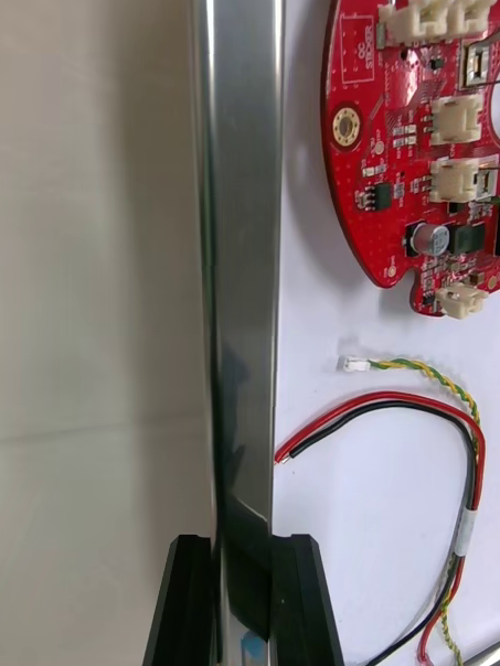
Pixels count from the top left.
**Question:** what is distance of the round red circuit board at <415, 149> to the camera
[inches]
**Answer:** Approximately 4.7 in.

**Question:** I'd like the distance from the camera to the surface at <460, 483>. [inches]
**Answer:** Close to 7.7 in.

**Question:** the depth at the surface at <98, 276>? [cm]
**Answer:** Maybe 11.9 cm.

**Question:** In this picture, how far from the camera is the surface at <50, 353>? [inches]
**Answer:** 4.9 in.

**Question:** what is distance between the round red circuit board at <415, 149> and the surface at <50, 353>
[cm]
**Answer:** I'd say 11.7 cm.

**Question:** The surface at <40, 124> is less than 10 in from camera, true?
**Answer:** Yes.

